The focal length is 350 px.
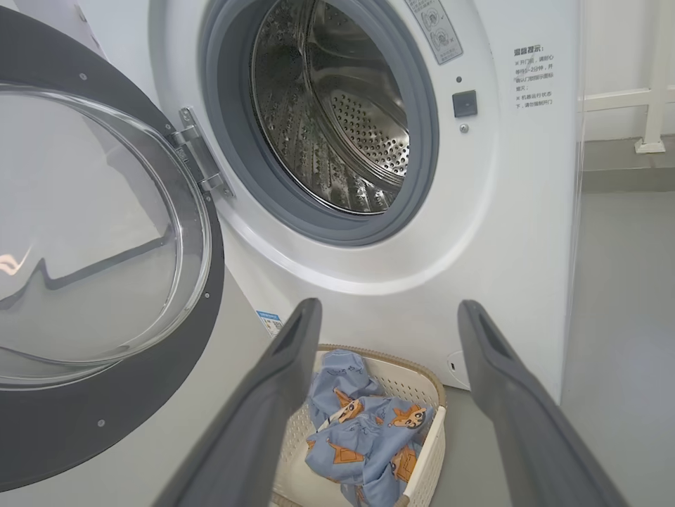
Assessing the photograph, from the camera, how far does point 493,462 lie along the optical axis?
1.530 feet

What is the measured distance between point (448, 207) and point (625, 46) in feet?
3.102

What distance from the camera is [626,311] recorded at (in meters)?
0.599

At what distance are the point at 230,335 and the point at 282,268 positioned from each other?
443 mm

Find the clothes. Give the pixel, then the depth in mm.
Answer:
(358, 436), 448 mm

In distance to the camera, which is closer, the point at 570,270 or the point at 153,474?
the point at 570,270

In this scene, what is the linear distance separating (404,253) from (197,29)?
1.230 feet

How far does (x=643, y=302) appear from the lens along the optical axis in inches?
23.67

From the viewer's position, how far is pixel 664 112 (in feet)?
2.937

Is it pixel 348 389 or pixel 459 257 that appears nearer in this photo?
pixel 459 257

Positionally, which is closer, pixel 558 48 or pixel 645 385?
pixel 558 48

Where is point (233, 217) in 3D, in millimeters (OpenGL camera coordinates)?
(-177, 61, -627)

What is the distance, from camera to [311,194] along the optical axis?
0.621m

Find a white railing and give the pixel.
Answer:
[653,92]

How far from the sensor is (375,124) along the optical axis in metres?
0.775

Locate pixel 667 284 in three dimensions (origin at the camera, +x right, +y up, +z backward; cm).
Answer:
(65.9, -5.8, -61.5)

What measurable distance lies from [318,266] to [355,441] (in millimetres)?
276

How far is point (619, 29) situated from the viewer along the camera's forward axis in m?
0.866

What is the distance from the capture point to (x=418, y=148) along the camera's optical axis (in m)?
0.377
